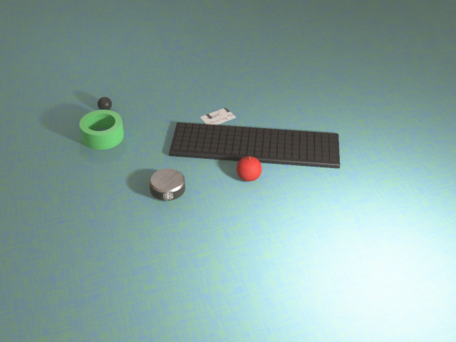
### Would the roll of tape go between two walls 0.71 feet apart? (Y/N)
Y

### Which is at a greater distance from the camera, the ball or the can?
the ball

